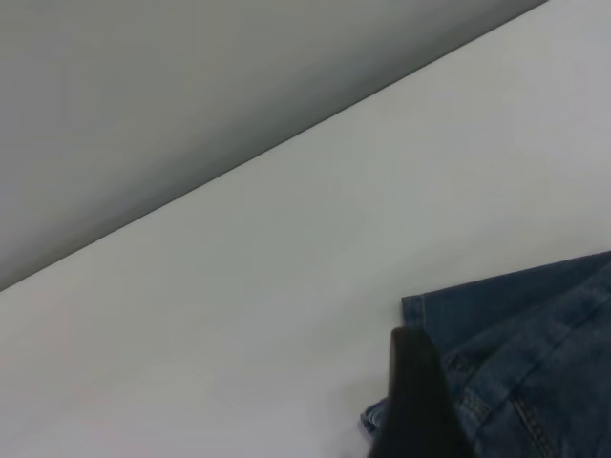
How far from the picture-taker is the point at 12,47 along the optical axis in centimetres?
45.0

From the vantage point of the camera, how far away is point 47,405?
1.656ft

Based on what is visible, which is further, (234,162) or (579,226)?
(234,162)

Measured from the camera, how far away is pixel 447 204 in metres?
0.514

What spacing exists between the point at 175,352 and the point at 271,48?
29.8cm

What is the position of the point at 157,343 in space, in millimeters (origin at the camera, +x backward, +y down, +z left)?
(-516, 96, 135)

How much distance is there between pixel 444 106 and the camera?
573 millimetres

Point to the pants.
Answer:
(535, 363)

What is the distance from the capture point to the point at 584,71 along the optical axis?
554mm

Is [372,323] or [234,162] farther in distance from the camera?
[234,162]

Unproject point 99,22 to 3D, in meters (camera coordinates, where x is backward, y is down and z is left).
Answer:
(-0.465, -0.168, 0.166)

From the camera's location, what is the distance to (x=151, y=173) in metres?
0.624

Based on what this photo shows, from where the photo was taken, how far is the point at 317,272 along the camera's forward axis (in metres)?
0.514

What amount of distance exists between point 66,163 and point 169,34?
164 mm

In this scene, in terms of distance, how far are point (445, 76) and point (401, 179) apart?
131 mm

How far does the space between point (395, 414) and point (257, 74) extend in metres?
0.529

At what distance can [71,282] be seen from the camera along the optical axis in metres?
0.568
